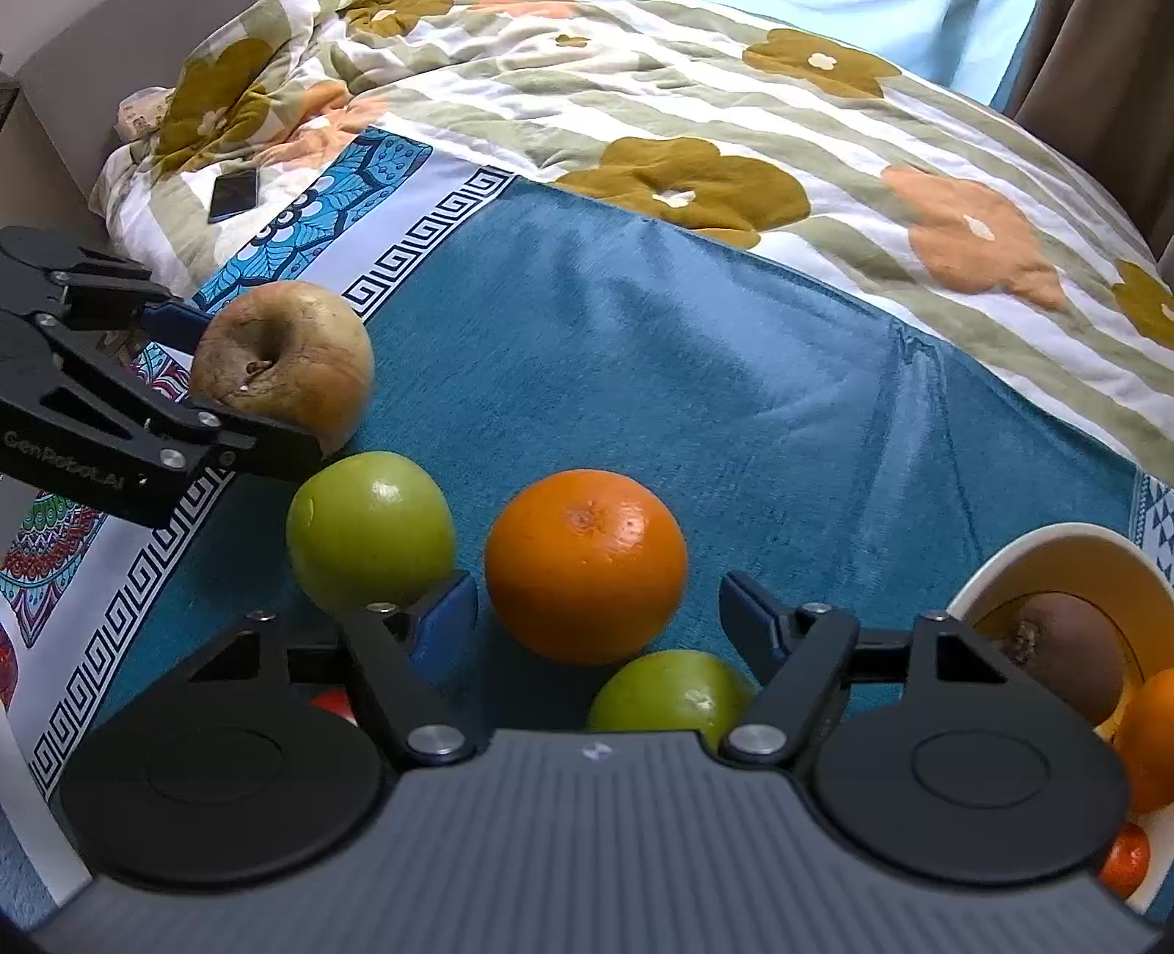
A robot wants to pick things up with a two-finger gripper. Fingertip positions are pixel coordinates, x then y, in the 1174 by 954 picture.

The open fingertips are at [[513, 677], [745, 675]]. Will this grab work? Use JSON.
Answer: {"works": false, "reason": "slips"}

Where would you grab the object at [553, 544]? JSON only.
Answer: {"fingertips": [[465, 599], [704, 556]]}

